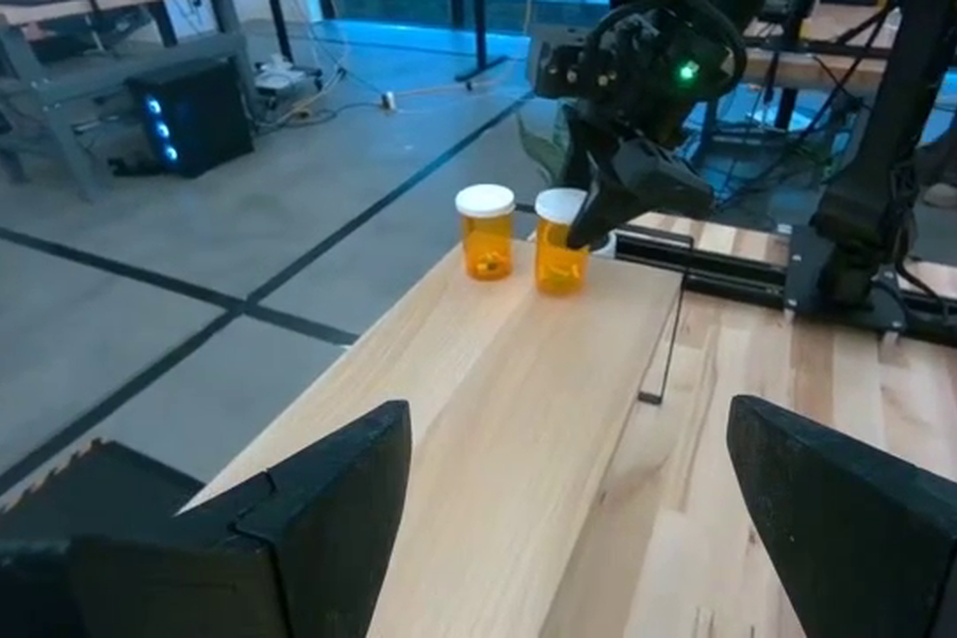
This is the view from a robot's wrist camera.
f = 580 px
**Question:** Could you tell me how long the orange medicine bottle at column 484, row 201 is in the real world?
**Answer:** roughly 0.074 m

